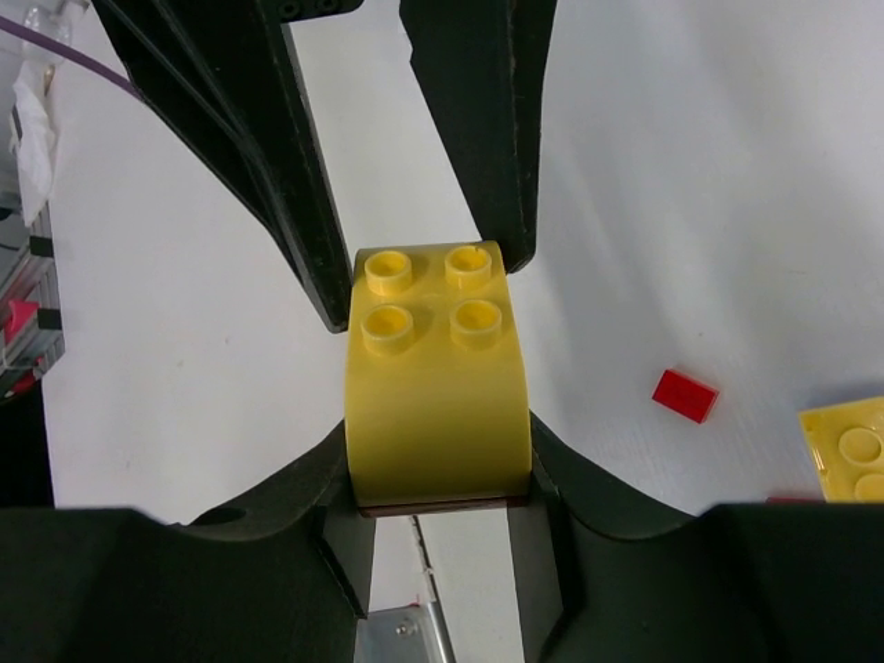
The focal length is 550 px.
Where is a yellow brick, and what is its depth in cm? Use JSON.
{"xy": [434, 392], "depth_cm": 9.5}
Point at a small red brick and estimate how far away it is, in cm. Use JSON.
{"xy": [680, 392], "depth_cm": 24.6}
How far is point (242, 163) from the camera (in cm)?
12.0
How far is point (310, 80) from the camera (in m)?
0.424
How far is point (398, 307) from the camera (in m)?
0.100
